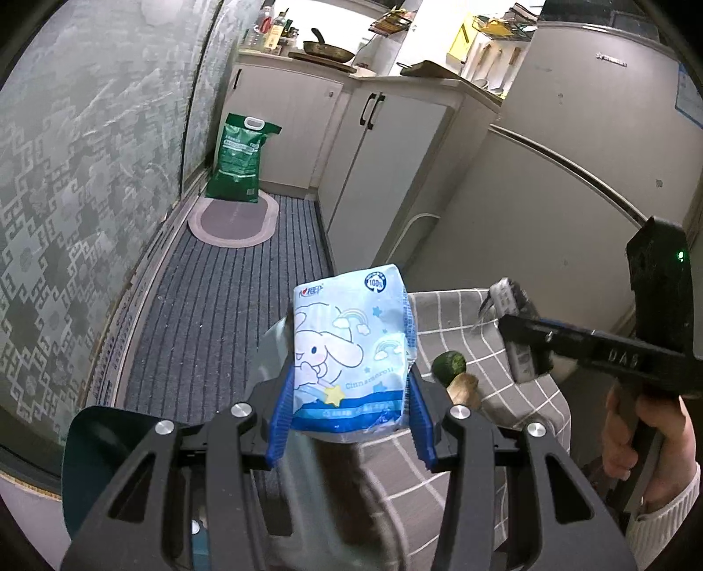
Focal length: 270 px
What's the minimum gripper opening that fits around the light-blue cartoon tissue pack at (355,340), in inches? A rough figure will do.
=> 2 in
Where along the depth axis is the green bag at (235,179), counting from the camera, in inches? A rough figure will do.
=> 43 in
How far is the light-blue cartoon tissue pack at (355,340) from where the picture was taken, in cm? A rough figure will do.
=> 11 cm
